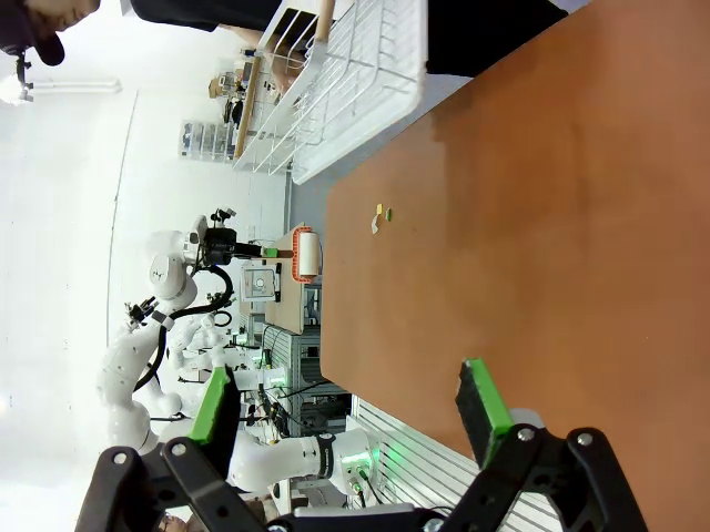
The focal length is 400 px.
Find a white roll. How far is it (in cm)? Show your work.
Location: (308, 248)
Endpoints: (309, 233), (309, 275)
Size in the image = 275 − 233 = 42 px
Real size ≈ 10.0 cm
Depth = focal length × real size / size in the image = 400 × 10.0 / 42 = 95.2 cm
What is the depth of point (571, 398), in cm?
39.6
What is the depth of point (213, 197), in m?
3.313
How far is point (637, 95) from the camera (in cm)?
32.5
